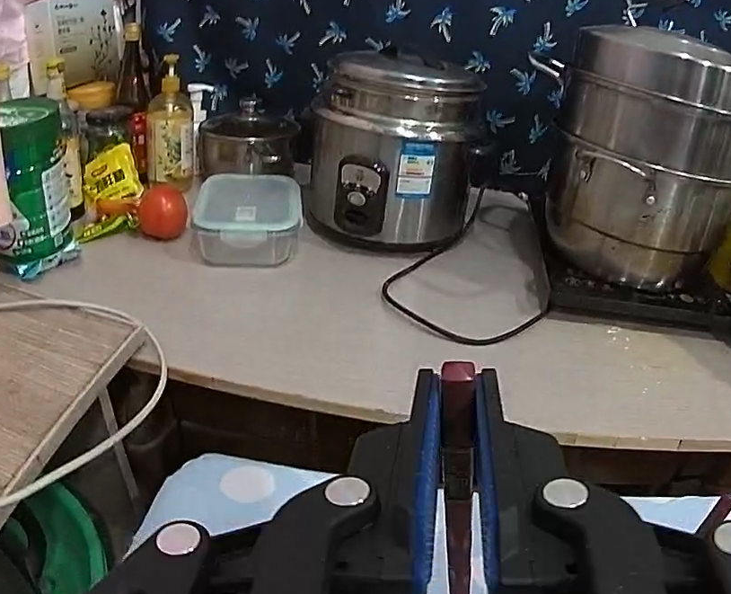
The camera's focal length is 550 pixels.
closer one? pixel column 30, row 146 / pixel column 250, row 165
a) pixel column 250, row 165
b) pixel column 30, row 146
b)
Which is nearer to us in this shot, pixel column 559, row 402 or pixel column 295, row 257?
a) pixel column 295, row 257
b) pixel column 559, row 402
b)
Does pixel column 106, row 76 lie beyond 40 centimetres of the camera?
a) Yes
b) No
a)
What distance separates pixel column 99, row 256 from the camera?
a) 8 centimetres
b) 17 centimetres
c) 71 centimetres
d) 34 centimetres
c)
